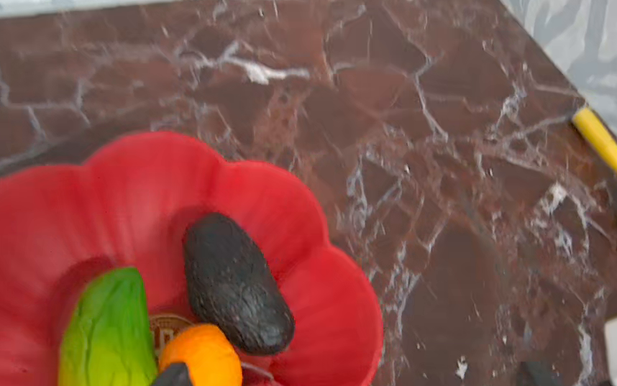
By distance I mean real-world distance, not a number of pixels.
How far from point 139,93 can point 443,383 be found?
1.047 feet

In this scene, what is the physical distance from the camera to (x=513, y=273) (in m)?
0.44

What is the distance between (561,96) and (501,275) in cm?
30.0

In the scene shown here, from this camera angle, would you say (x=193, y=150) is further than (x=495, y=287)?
No

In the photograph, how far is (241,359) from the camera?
1.095ft

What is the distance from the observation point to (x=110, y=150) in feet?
1.06

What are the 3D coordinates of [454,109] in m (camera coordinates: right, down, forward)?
(0.165, -0.088, 0.524)

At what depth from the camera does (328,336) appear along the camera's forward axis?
1.103ft

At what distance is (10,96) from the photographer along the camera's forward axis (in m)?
0.37

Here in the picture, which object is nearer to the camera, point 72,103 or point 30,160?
point 30,160

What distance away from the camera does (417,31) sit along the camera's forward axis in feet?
1.88

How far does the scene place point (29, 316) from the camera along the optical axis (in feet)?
1.00

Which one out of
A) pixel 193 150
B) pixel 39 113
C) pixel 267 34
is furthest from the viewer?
pixel 267 34

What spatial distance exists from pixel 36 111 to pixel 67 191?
0.350 ft

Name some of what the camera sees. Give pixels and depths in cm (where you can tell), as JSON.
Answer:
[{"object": "dark avocado", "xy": [239, 281], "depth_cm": 31.1}, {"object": "orange ball", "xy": [206, 382]}]

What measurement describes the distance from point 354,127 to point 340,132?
1.7cm

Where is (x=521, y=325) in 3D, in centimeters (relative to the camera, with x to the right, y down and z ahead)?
(18.4, 10.4, 42.1)

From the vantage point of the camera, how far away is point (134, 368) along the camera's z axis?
0.28 meters
